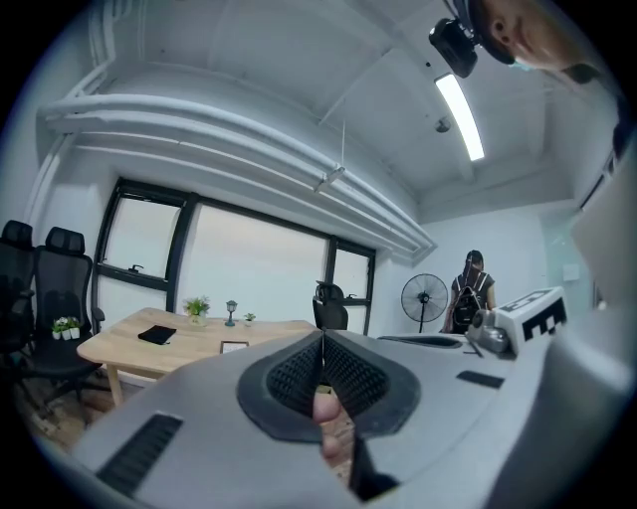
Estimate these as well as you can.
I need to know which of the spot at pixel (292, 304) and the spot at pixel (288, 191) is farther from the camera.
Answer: the spot at pixel (292, 304)
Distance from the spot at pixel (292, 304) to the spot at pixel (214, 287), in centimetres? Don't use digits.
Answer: eighty-four centimetres
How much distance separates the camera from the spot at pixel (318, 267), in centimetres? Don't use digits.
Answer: one hundred ninety centimetres
